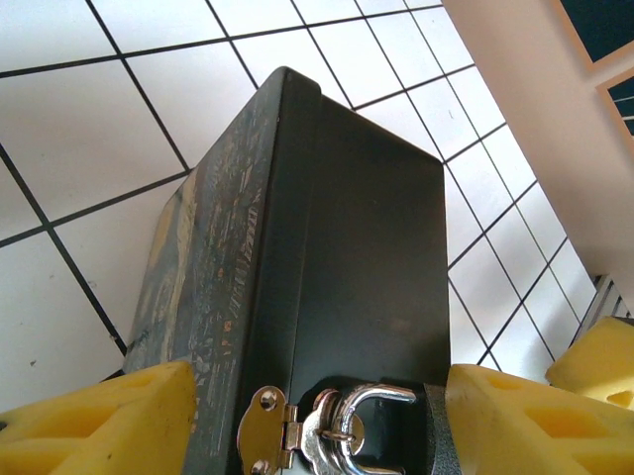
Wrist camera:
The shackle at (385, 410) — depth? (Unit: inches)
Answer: About 4.8 inches from the camera.
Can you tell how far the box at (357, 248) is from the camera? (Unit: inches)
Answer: Maybe 5.2 inches.
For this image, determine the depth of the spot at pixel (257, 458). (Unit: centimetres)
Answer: The spot at pixel (257, 458) sits about 9.5 centimetres away.
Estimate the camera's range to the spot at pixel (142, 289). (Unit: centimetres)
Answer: That's 25.6 centimetres.
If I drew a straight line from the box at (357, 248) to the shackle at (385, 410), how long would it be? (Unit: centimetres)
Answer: Straight line: 5.2 centimetres.
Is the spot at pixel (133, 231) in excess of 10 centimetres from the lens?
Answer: yes
